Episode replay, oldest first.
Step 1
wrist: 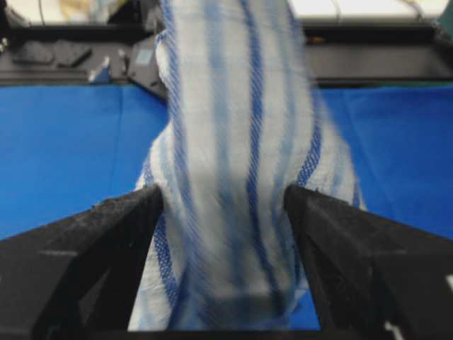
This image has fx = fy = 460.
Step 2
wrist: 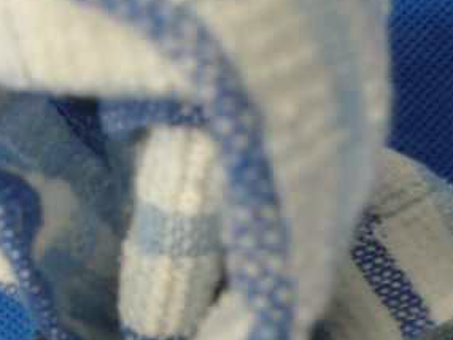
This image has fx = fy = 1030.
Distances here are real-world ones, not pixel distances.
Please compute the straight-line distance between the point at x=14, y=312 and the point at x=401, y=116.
The distance is about 0.067 meters.
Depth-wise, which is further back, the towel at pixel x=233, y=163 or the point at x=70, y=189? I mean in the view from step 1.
The point at x=70, y=189.
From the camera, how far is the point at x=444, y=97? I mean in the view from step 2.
Roughly 0.160 meters from the viewpoint.
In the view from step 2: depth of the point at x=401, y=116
Maybe 0.160 meters.
